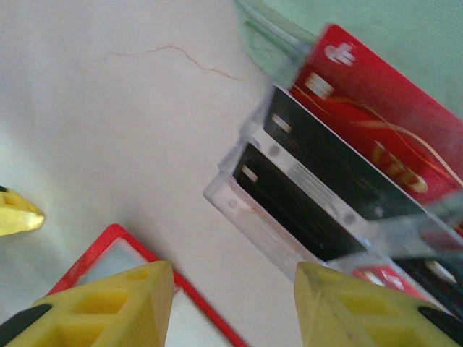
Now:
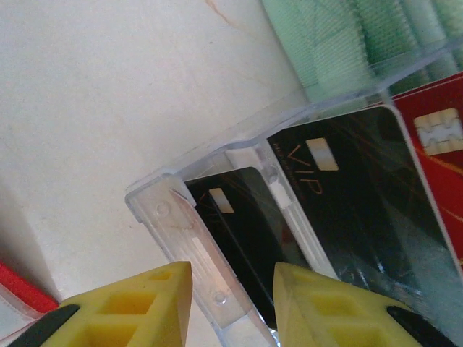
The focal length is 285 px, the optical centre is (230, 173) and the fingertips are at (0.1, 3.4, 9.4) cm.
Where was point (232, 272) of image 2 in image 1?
[276, 221]
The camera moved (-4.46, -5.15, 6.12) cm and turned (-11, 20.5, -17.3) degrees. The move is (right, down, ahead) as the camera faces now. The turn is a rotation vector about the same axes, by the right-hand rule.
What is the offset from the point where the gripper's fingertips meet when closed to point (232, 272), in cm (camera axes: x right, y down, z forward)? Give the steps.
Match in image 1: (276, 221)
Lens distortion: small
With the camera's turn undone = (276, 221) rotated by (11, -20.5, 17.3) degrees = (166, 162)
Parallax in y = 162 - 272 = -110 px
Pixels from centre = 162 - 173 = -11 px
Depth = (focal length * move down - pixels from centre * move ahead) / parallax = (285 * (-5.15) - (-11) * 6.12) / (-110) = (-1467.75 - (-67.32)) / (-110) = -1400.43 / (-110) = 12.7 cm
Right of the camera = (x - centre x) * depth / focal length = (232 - 230) * 12.7 / 285 = 0.1 cm
Down from the camera = (y - centre y) * depth / focal length = (272 - 173) * 12.7 / 285 = 4.4 cm
Offset = (right, down, depth) - fingertips = (0.1, 4.4, 12.7) - (0.1, 3.4, 9.4) = (0.0, 1.0, 3.3) cm
Between the fingers? no
